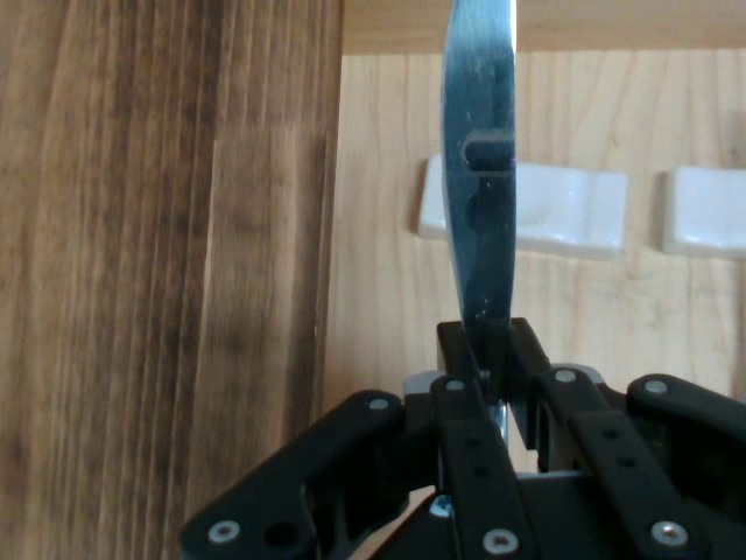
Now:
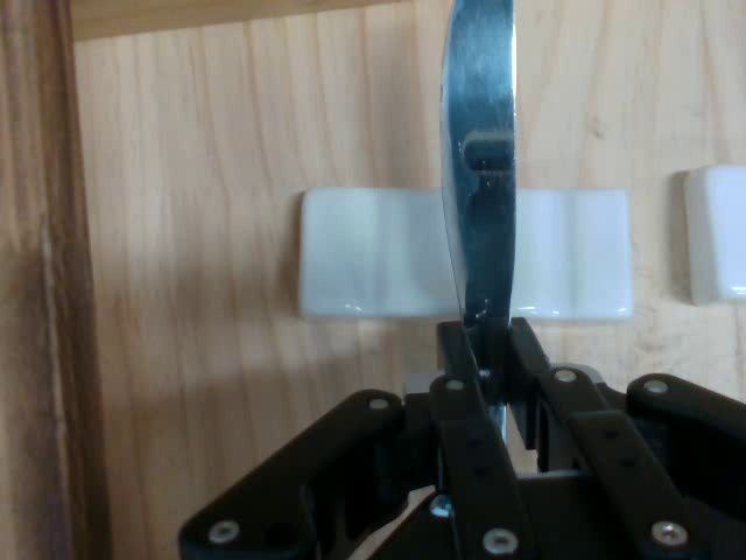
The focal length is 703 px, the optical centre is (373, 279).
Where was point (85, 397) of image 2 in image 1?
[331, 217]
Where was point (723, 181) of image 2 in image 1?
[687, 177]
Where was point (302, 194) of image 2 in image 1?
[427, 160]
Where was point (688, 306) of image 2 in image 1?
[659, 253]
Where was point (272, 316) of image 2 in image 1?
[398, 232]
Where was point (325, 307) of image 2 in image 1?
[434, 226]
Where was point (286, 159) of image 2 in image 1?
[419, 139]
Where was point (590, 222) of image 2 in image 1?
[602, 192]
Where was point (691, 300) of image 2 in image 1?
[661, 249]
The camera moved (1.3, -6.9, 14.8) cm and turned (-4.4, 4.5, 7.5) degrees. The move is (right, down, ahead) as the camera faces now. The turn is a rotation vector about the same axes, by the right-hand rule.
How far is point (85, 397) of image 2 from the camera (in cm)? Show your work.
Same point in image 1: (331, 217)
Lens distortion: small
Without the rotation = (331, 217) rotated by (4.4, -4.5, -7.5) degrees = (263, 171)
Disparity in y = 171 − 397 = -226 px
Pixels from centre = 171 − 279 = -108 px
Depth = (focal length × move down − pixels from centre × move ahead) / disparity = (703 × (-6.9) − (-108) × 14.8) / (-226) = (-4850.7 − (-1598.4)) / (-226) = -3252.3 / (-226) = 14.4 cm
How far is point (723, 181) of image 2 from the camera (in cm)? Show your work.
Same point in image 1: (687, 177)
Lens distortion: small
Without the rotation = (687, 177) rotated by (4.4, -4.5, -7.5) degrees = (608, 89)
Disparity in x = 608 − 723 = -115 px
Pixels from centre = 608 − 373 = 235 px
Depth = (focal length × move right − pixels from centre × move ahead) / disparity = (703 × 1.3 − 235 × 14.8) / (-115) = (913.9 − 3478) / (-115) = -2564.1 / (-115) = 22.3 cm
